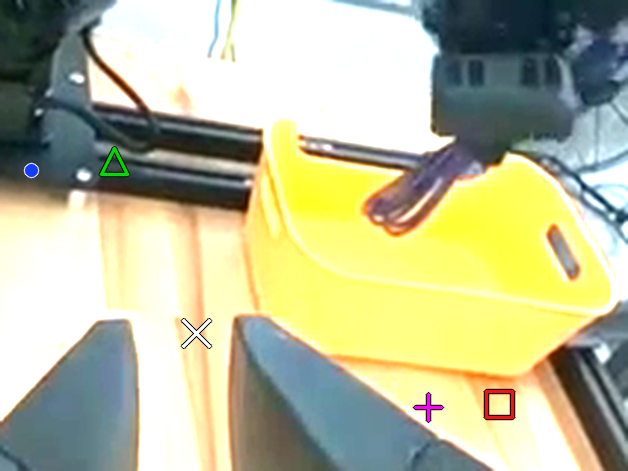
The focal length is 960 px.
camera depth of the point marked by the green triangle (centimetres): 61.5
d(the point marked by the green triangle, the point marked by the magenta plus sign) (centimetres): 24.4
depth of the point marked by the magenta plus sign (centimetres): 58.4
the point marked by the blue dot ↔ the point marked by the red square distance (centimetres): 31.2
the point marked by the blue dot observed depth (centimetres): 56.4
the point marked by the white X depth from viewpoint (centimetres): 55.4
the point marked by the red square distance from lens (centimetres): 60.9
